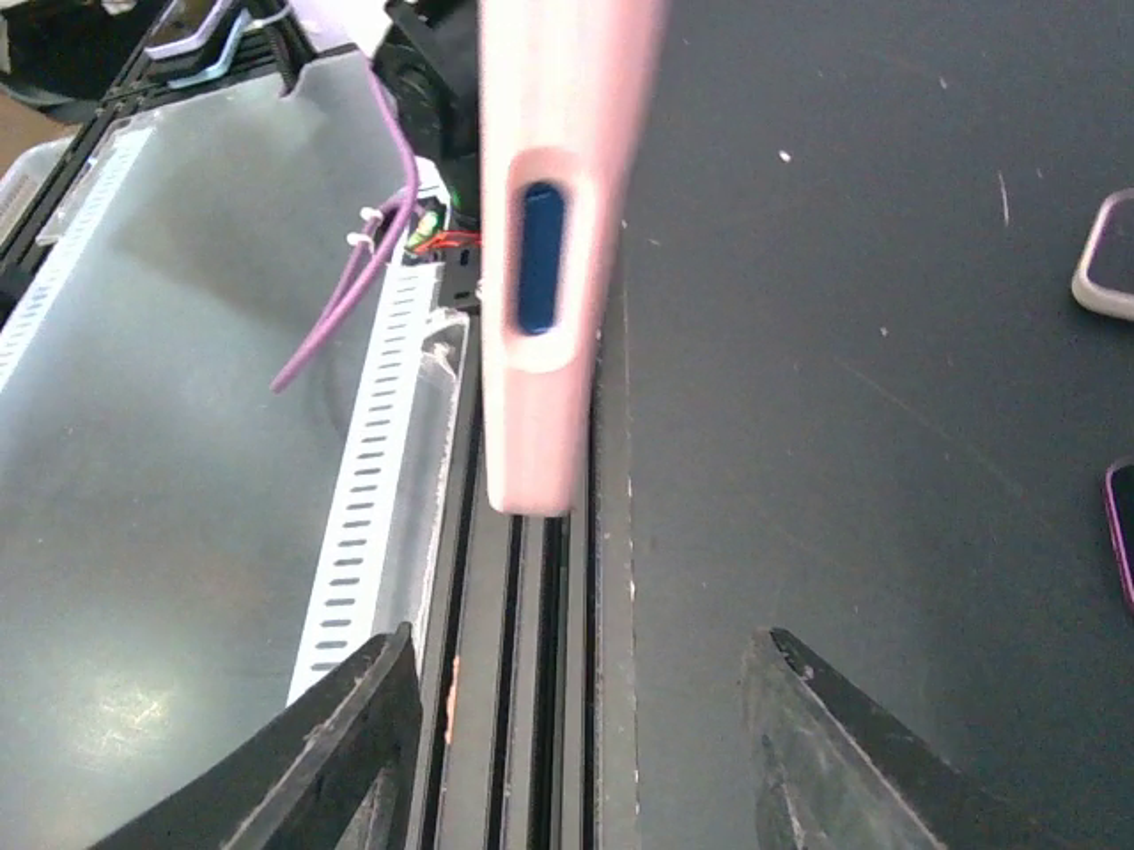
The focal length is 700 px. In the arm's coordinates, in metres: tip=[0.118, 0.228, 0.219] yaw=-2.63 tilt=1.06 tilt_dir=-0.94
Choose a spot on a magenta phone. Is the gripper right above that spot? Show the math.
Magenta phone: pixel (1120, 477)
Spot straight below the gripper: (700, 814)
Gap right in the picture ≈ 0.187 m
Gap up in the picture ≈ 0.119 m
Picture right, in the arm's axes = (cos(yaw), sin(yaw)) = (cos(-2.63), sin(-2.63)) = (-0.872, -0.490)
Picture up, in the arm's axes = (-sin(yaw), cos(yaw)) = (0.490, -0.872)
Move = gap right * picture right + gap up * picture up = 0.187 * (-0.872, -0.490) + 0.119 * (0.490, -0.872) = (-0.105, -0.195) m
Goal = tip + move = (0.118, 0.228) + (-0.105, -0.195) = (0.013, 0.033) m
Length of the move = sqrt((-0.105)^2 + (-0.195)^2) = 0.221 m
Lined up (within 0.02 m)? 0.221 >= 0.02, so no
